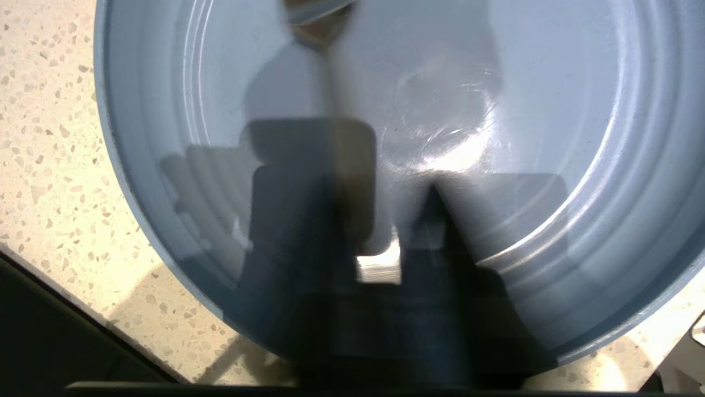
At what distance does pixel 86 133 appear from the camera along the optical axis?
0.139 m

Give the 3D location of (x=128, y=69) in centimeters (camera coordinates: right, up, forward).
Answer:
(-7.2, 4.3, 11.3)

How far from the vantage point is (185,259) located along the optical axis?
4.49 inches

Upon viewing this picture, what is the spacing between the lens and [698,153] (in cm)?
10.4

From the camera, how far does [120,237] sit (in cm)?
14.0

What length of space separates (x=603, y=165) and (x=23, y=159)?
21.6 centimetres

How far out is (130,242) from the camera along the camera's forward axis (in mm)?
140

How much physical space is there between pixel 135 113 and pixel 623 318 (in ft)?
0.523

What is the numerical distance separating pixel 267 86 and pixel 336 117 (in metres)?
0.027

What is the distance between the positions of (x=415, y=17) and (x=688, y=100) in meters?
0.088

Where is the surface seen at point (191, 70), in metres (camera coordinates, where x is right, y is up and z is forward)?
(-0.056, 0.047, 0.123)

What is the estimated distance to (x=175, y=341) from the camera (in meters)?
0.140

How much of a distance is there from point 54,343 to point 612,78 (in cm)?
22.2

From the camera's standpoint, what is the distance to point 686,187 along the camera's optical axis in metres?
0.104

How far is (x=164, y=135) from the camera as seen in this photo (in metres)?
0.120

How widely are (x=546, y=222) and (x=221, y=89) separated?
12.1 cm

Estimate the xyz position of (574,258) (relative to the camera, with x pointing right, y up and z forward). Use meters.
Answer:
(0.072, -0.018, 0.114)

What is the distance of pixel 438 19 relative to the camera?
119 mm
